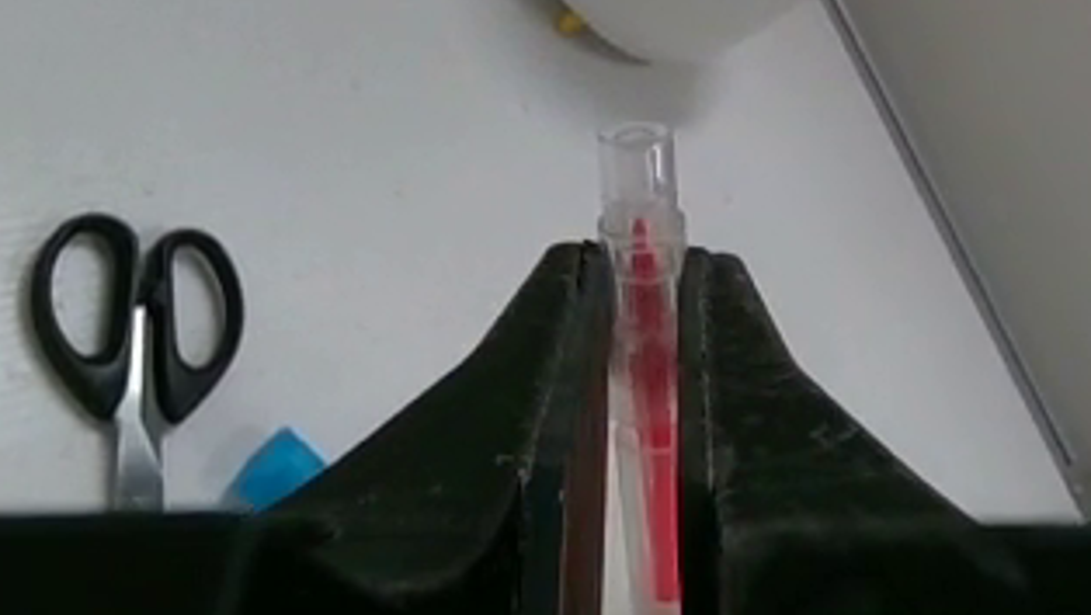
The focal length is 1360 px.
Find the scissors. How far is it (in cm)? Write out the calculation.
Position in the image: (130, 383)
Endpoints: (46, 361), (231, 361)
Size in the image = 231 - 46 = 185 px
True size: about 5.3 cm
Distance = focal length * true size / size in the image = 1360 * 5.3 / 185 = 39.0 cm
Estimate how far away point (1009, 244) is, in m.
0.85
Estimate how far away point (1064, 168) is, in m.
0.83
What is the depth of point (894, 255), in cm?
74.7
